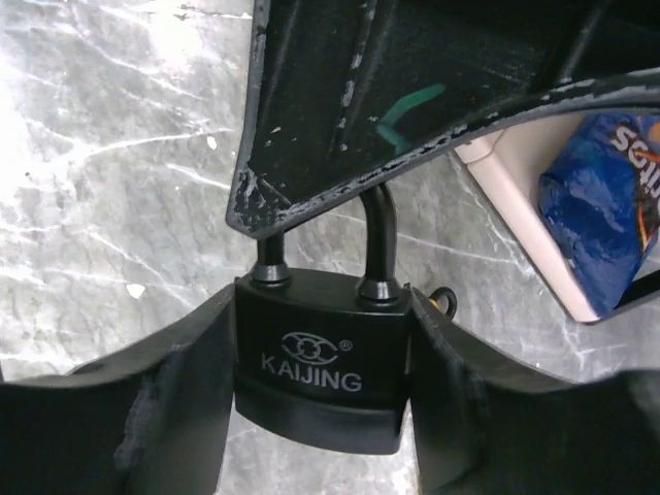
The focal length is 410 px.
[request] What's the z-distance of the black padlock at <315, 360> from the camera?
[reply] 113 mm
[request] How much distance separates the camera from pixel <588, 138>?
[reply] 368 mm
[request] Estimate the true distance between the black padlock at <315, 360> and pixel <110, 361>.
[reply] 51 mm
[request] Distance of pixel <296, 265> from the lens?
[reply] 299 mm
[request] Pixel <570, 373> is how far from the camera?
[reply] 453 mm
